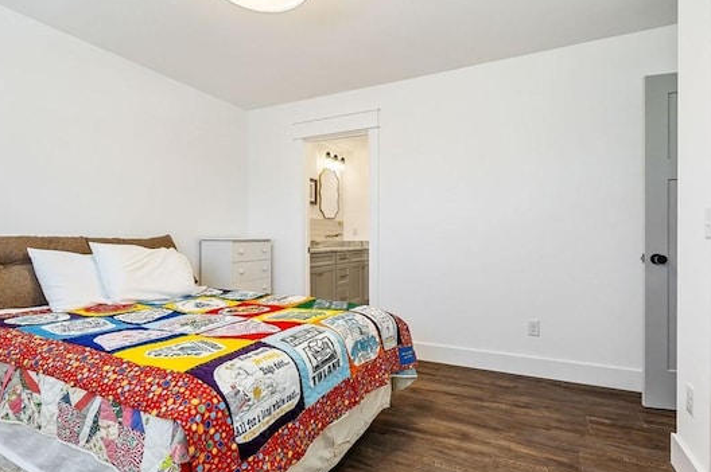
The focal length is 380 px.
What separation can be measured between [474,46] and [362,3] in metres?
1.00

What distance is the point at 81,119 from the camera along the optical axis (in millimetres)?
2558

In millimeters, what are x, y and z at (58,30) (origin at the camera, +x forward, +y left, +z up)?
(2429, 1962, 1360)

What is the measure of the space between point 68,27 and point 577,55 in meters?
3.50

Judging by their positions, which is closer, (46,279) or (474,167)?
(46,279)

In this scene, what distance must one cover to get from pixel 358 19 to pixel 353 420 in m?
2.31

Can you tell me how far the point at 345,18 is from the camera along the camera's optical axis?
94.3 inches

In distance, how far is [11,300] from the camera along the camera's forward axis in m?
1.91

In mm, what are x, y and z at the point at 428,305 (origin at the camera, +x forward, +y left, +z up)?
(3300, -623, -600)

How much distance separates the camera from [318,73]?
3.19m

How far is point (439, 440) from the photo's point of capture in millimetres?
1989

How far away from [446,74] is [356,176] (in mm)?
2913

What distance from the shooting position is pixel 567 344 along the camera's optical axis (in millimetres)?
2862

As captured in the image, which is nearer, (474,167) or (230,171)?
(474,167)

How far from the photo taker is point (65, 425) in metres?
1.14

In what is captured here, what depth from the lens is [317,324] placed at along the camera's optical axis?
5.51 ft

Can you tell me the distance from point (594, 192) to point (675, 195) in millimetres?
477

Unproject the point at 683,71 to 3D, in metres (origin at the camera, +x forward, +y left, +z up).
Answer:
(1.74, -1.43, 0.72)

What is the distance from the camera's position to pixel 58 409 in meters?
1.16

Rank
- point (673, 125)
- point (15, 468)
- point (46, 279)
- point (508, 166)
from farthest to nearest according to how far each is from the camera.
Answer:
point (508, 166)
point (673, 125)
point (46, 279)
point (15, 468)

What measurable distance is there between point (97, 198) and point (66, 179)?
0.23 meters

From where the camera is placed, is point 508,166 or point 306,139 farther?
point 306,139

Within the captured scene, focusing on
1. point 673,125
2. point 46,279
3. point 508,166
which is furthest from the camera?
point 508,166
